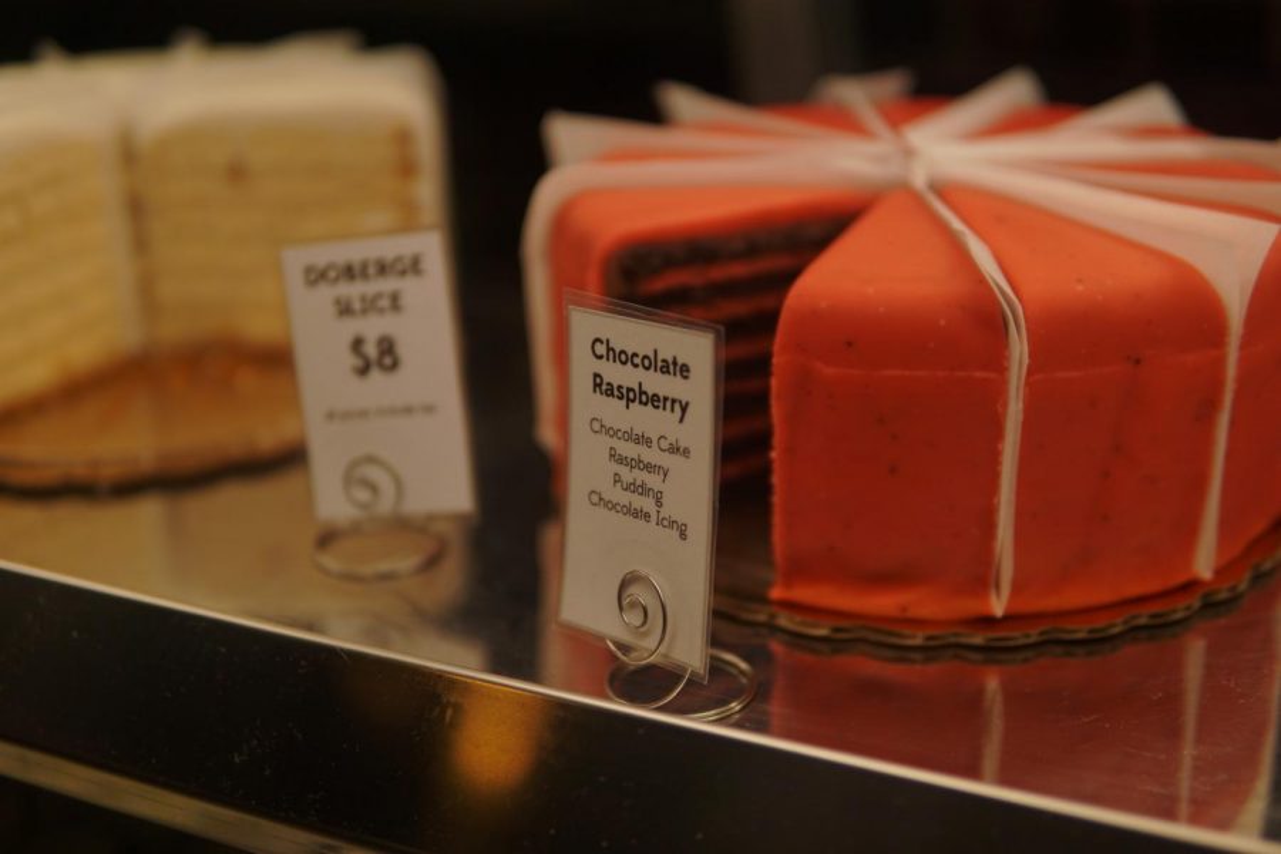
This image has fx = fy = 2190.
length the spiral wire stand located at (649, 656) please
4.4 centimeters
The wire sign holder located at (645, 503): how long?
10.3 centimeters
